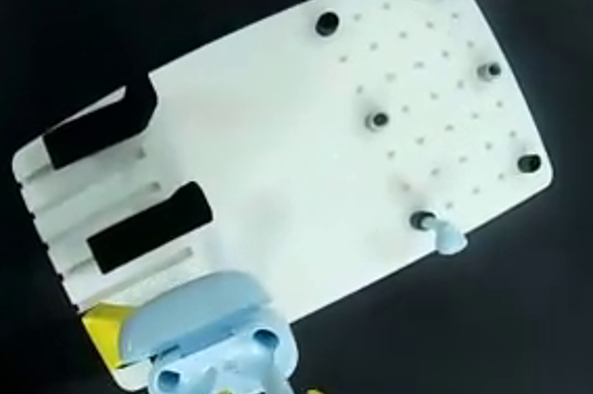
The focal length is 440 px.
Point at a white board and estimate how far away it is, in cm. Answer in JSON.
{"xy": [316, 126], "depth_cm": 23.3}
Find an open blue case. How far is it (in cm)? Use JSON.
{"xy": [195, 334], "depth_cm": 12.8}
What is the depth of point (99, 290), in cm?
23.4
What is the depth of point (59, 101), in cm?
22.8
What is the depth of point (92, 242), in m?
0.208
